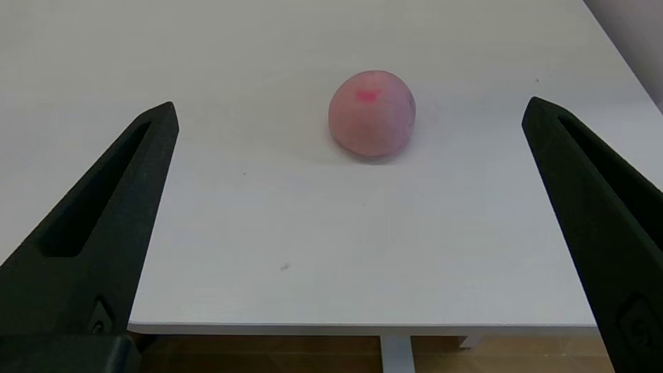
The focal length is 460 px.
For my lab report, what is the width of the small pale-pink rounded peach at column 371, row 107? 0.056 m.
